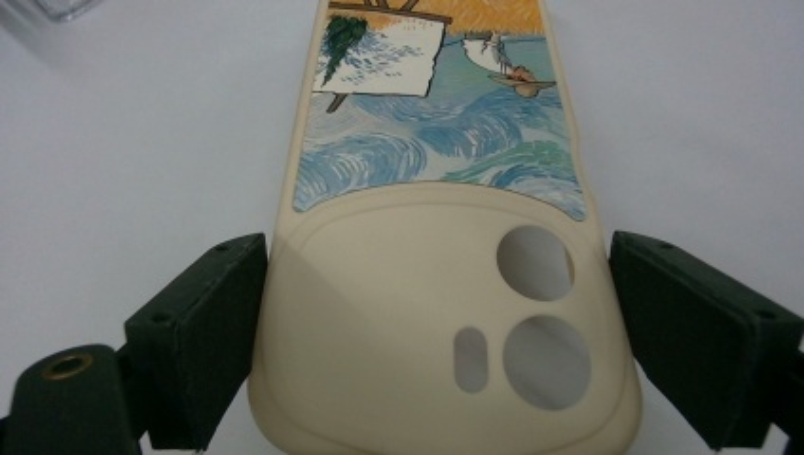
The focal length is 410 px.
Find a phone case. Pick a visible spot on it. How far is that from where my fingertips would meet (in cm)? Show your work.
Where the fingertips would meet: pixel (433, 251), depth ~ 11.2 cm
Phone case: pixel (437, 264), depth ~ 7.9 cm
Forward = object depth - fingertip depth = 7.9 - 11.2 = -3.3 cm
Right of the fingertips ~ -0.2 cm
Down from the fingertips ~ 0.1 cm
Total distance = sqrt(forward**2 + right**2 + down**2) = sqrt((-3.3)**2 + (-0.2)**2 + 0.1**2) = 3.3 cm
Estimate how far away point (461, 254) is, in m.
0.080
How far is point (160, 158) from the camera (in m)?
0.158
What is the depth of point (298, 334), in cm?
7.8
